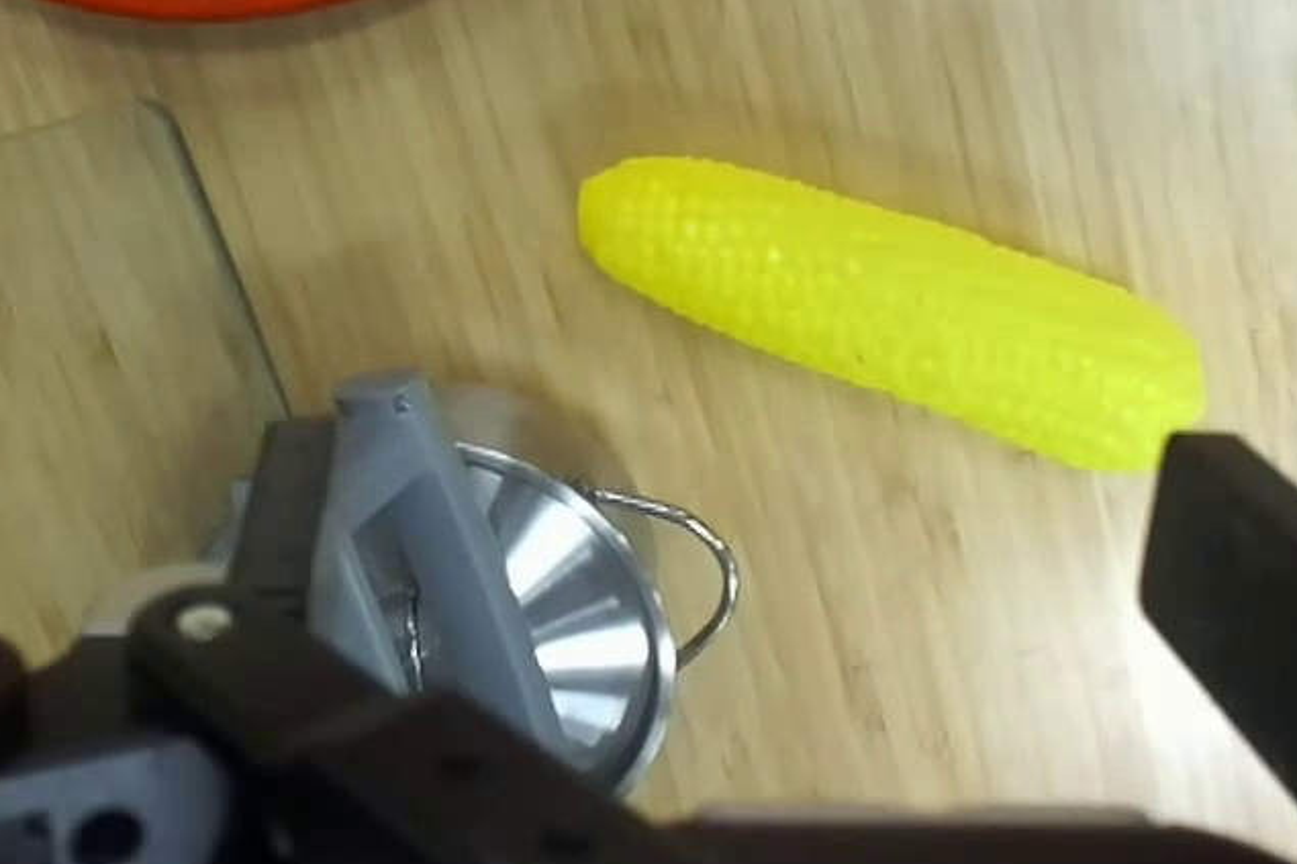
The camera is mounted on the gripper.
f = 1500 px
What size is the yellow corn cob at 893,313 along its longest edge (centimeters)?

Somewhere around 15 cm.

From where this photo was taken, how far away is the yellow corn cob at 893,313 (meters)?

The camera is 0.35 m from the yellow corn cob at 893,313.

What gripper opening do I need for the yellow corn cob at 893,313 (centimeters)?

Looks like 4 cm.

